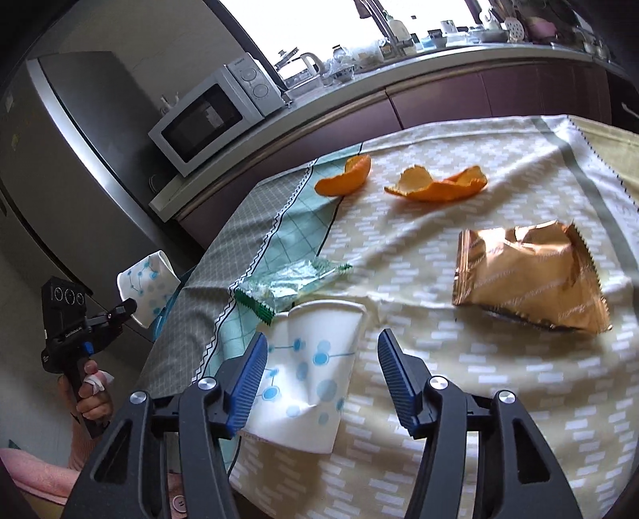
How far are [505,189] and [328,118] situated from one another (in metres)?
0.521

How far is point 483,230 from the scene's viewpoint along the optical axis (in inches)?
5.93

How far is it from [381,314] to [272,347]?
0.271 ft

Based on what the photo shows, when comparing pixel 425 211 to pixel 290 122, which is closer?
pixel 425 211

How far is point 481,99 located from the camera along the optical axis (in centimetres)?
48.7

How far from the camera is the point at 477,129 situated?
0.237 m

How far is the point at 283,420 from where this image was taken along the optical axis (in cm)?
12.3

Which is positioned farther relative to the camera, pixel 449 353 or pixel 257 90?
pixel 257 90

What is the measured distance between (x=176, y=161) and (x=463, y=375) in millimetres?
987

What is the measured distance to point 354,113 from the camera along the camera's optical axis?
0.536 m

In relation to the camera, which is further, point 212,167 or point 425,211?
point 212,167

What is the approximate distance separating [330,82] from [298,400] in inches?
34.70

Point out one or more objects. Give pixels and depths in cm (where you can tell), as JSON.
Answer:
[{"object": "steel fridge", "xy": [59, 168]}, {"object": "peels", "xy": [437, 185], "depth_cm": 18.6}, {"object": "paper cups", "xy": [307, 375], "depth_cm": 14.4}, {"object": "wrapper", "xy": [527, 276], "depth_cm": 10.7}]

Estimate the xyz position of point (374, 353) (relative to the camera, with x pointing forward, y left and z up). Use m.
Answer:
(0.148, -0.034, -0.049)

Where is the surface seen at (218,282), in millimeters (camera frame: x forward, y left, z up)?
(299, 133, -8)

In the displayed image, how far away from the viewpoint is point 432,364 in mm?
125

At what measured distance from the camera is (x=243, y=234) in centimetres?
35.7

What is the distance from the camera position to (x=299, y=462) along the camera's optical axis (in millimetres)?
120
